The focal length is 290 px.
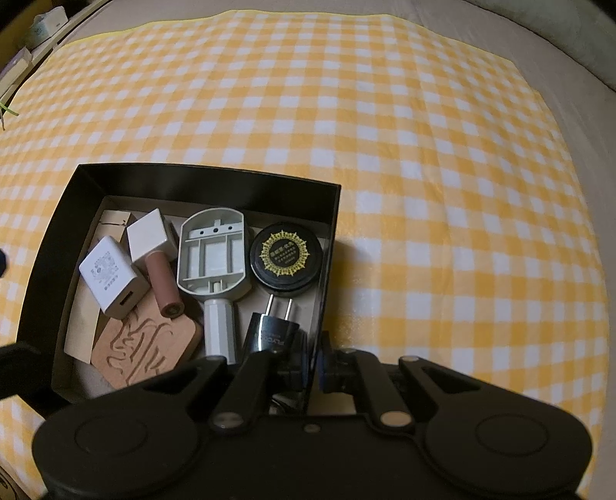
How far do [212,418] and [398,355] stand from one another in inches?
6.03

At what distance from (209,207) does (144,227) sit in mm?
51

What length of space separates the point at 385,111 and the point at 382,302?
0.187 metres

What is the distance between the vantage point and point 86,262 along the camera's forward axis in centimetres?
15.2

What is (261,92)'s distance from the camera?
254 mm

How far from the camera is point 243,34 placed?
0.959 ft

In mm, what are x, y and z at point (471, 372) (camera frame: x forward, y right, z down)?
(180, 118, 75)

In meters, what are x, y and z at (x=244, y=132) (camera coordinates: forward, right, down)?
(0.236, -0.060, -0.127)

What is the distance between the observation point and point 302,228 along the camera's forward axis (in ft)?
0.616

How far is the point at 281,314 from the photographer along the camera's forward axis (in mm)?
185

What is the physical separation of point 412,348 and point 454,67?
14.24 inches

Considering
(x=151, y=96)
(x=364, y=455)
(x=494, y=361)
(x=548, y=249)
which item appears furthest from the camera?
(x=151, y=96)

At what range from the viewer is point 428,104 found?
253 millimetres

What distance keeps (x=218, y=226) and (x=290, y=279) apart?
2.49 inches

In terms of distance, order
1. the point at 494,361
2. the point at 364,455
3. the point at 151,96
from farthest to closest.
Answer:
the point at 151,96, the point at 494,361, the point at 364,455

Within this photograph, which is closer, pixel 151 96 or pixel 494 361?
pixel 494 361

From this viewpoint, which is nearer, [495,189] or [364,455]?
[364,455]

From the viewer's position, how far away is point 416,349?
18.5cm

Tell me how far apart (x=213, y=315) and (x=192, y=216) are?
0.070 m

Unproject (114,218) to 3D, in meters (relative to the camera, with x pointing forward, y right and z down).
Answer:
(0.188, -0.156, -0.042)

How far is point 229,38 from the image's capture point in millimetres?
289

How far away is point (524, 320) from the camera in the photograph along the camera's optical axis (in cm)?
19.1

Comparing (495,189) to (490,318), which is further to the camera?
(495,189)
